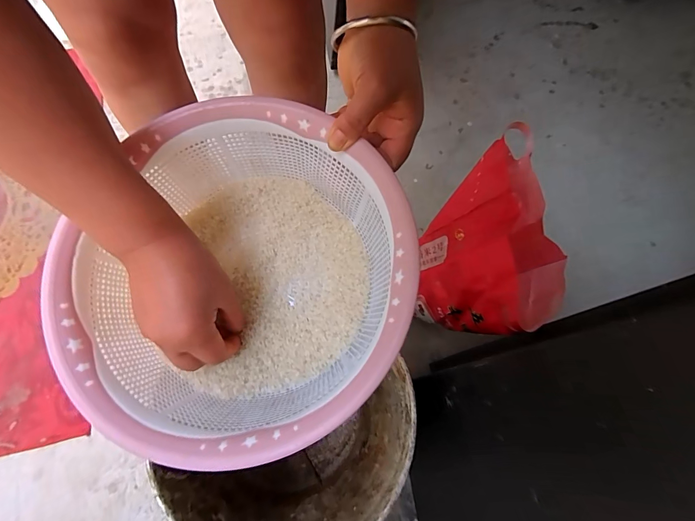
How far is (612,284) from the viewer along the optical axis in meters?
1.02

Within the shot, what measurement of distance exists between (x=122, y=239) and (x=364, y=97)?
20.8 cm

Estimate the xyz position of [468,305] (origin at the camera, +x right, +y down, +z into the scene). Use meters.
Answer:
(0.186, 0.070, 0.540)

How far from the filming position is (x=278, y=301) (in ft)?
1.16

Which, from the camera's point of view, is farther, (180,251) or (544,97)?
(544,97)

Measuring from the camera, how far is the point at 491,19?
126.2 centimetres

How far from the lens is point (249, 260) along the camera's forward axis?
1.190 feet

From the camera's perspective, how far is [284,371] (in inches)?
12.99

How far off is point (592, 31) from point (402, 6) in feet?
4.89

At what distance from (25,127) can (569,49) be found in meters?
1.55

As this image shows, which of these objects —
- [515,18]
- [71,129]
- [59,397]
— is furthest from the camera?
[515,18]

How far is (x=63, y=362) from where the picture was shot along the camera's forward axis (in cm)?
25.5

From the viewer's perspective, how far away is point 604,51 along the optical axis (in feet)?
4.16

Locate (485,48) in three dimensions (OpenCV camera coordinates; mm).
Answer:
(486, -748, 1238)

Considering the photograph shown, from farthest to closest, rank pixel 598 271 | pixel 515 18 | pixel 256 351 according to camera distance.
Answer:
pixel 515 18
pixel 598 271
pixel 256 351

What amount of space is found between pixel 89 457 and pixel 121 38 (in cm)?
73.3

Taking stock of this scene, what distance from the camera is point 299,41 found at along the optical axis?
47.8cm

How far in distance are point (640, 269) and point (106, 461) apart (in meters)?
1.39

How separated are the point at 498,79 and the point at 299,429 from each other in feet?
4.26

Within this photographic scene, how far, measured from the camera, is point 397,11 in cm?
26.1

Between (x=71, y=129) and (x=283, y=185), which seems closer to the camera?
(x=71, y=129)

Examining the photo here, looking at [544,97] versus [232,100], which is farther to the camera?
[544,97]

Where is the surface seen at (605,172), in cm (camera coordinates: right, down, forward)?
(80.4, -27.5, 109.5)
